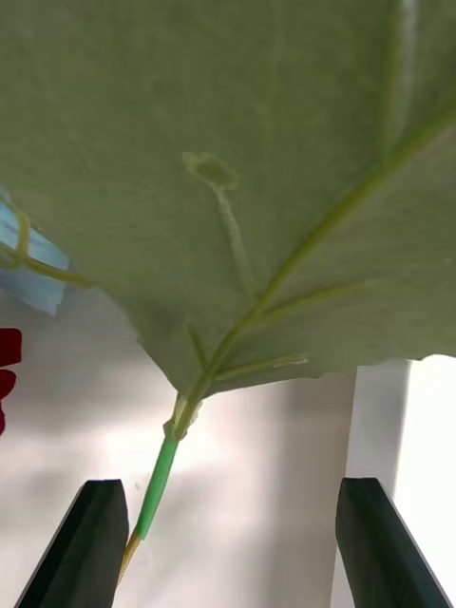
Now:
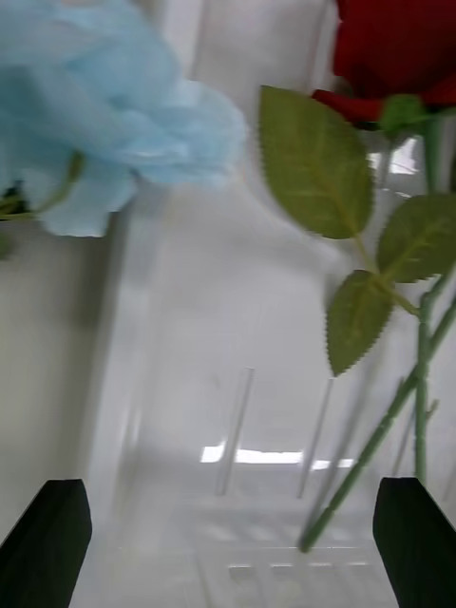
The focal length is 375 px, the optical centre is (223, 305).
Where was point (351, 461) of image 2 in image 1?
out of view
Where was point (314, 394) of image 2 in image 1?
out of view
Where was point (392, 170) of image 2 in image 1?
out of view
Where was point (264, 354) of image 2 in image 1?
out of view
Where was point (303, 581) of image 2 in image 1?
out of view
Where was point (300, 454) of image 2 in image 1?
out of view
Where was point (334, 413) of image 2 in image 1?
out of view
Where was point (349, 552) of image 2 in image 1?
out of view
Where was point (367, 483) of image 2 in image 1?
out of view
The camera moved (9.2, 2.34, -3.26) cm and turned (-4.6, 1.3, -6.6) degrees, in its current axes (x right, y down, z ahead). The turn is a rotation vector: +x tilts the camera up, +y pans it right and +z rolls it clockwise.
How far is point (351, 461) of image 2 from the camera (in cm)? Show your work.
Match in image 1: out of view, so can't triangulate
Estimated depth ≈ 22.6 cm
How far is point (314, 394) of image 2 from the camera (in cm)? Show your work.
Match in image 1: out of view, so can't triangulate
Estimated depth ≈ 21.3 cm
